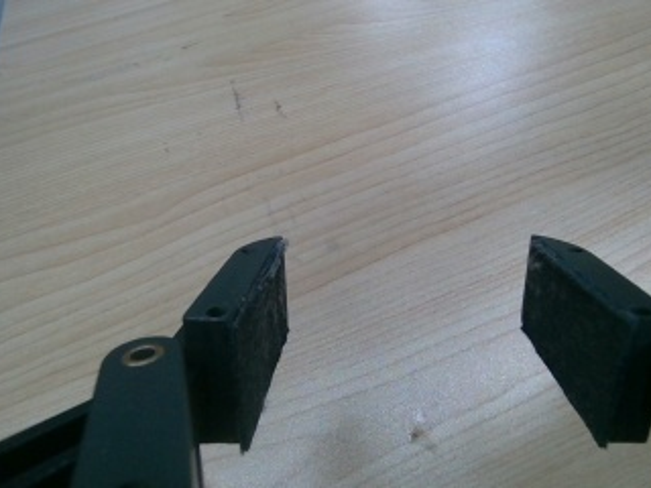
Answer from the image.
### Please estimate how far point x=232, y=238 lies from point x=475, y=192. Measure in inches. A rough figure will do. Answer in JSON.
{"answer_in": 4}

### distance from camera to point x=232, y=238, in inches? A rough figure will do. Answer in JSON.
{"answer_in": 8}

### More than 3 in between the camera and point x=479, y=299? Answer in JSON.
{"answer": true}

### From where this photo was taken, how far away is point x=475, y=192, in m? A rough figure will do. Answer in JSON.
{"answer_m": 0.19}

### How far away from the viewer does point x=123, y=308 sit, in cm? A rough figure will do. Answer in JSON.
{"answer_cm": 19}

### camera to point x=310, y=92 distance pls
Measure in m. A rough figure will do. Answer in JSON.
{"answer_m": 0.25}

